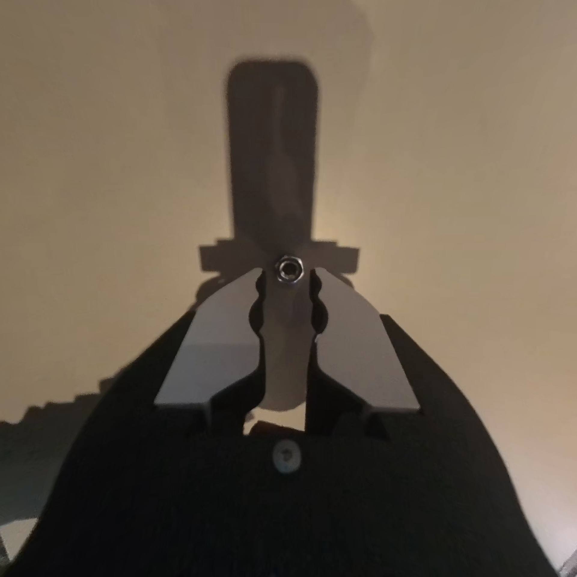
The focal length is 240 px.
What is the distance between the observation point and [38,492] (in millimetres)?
210

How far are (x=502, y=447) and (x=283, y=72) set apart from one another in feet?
1.050

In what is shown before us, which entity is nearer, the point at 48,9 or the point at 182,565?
the point at 182,565

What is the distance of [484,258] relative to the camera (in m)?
0.156

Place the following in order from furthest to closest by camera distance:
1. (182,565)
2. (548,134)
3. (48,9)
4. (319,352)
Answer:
(548,134), (48,9), (319,352), (182,565)

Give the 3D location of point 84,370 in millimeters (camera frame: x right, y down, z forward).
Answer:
(-147, 59, 175)

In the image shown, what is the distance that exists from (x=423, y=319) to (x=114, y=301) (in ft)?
0.690

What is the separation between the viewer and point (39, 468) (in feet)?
0.663

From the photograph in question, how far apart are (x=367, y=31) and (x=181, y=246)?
150 millimetres

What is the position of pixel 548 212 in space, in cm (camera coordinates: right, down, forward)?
(15.9, -4.6, 14.8)

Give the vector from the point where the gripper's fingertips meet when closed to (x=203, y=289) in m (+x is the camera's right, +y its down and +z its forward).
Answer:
(-0.056, 0.010, 0.015)

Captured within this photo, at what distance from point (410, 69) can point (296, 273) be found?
12.1cm

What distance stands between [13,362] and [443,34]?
0.329m

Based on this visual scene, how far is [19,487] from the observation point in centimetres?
20.8

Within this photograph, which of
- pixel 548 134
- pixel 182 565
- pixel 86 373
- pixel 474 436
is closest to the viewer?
pixel 182 565

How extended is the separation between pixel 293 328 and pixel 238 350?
94 millimetres

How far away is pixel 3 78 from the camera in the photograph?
0.400ft

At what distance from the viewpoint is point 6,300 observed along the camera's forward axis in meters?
0.157

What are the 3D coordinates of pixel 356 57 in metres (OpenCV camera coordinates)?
(0.034, -0.118, 0.123)

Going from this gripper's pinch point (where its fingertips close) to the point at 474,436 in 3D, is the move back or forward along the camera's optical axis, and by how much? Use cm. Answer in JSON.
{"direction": "back", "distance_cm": 8.7}

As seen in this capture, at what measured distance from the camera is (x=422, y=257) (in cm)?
15.6

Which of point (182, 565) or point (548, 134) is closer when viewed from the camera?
point (182, 565)

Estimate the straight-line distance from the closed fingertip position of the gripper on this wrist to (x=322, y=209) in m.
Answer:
0.043

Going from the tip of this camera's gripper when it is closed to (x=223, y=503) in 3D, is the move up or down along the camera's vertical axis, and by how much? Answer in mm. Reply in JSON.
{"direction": "down", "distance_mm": 47}

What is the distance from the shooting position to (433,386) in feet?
0.223

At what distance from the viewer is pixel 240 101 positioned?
12.8cm

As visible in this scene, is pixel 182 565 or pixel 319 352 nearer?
pixel 182 565
